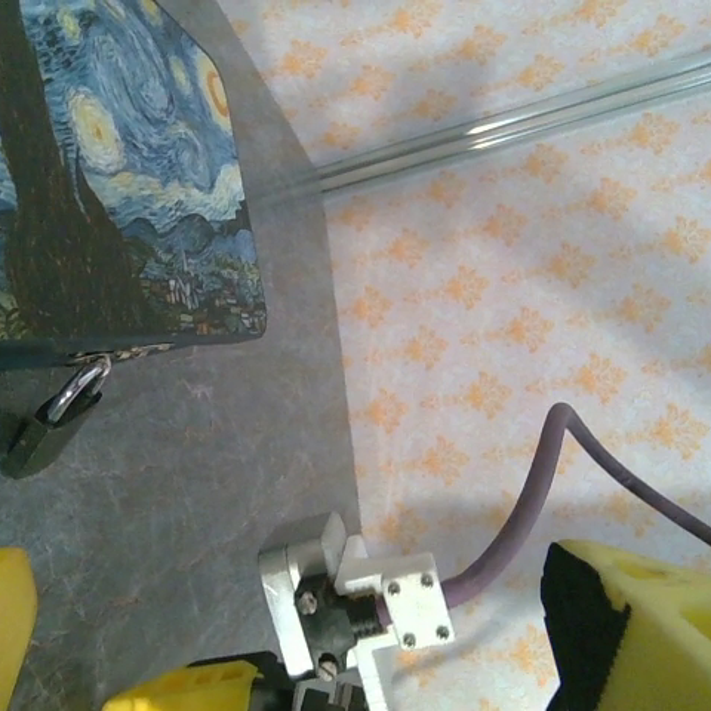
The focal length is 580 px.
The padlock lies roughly 12.6 cm from the fingertips.
